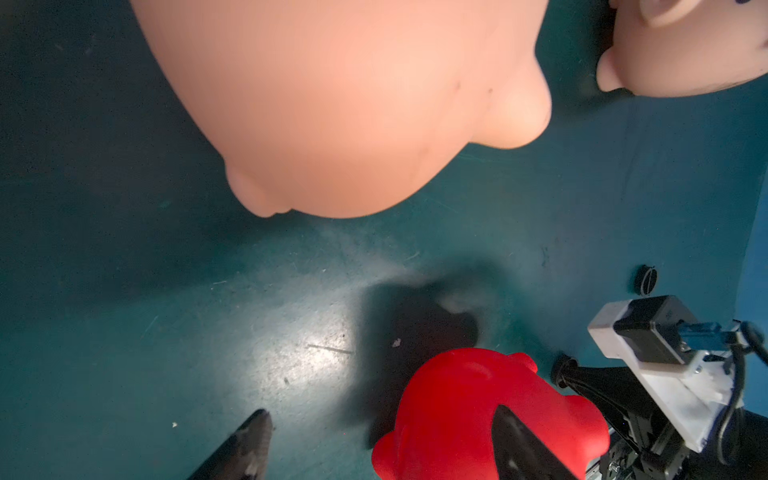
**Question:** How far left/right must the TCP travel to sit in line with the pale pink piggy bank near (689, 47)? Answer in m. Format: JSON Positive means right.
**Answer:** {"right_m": 0.178}

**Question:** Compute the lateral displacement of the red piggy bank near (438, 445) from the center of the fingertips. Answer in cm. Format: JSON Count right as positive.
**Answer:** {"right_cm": 2.9}

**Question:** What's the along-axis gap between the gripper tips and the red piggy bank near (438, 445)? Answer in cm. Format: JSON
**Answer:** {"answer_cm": 1.6}

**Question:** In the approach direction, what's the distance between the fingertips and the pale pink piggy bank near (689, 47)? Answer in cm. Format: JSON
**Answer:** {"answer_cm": 12.6}

